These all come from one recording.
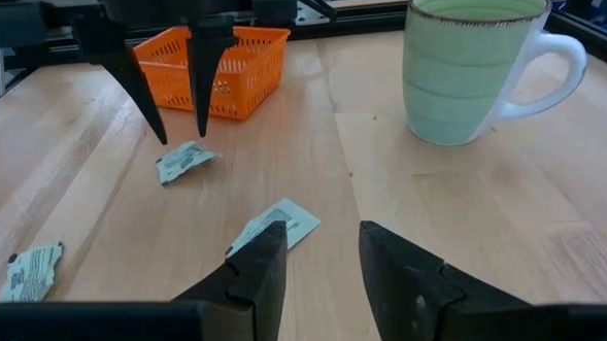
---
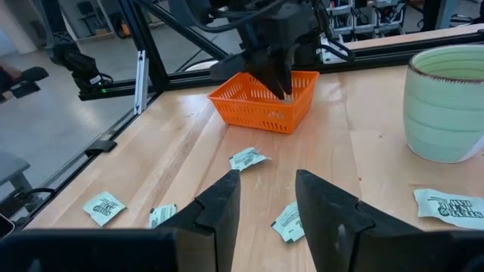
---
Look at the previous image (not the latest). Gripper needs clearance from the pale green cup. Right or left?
Left
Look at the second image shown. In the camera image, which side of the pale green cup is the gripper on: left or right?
Left
